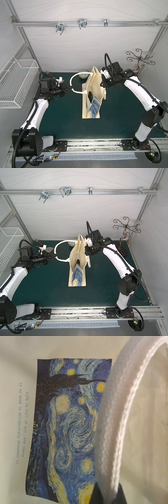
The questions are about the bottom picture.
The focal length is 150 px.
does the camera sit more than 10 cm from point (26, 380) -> yes
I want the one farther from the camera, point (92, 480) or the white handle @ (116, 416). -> point (92, 480)
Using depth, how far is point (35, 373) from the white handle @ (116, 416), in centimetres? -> 19.3 cm
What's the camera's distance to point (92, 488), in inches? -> 8.5 in
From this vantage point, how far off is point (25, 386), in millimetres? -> 245 mm
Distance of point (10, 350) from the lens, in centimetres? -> 23.9 cm
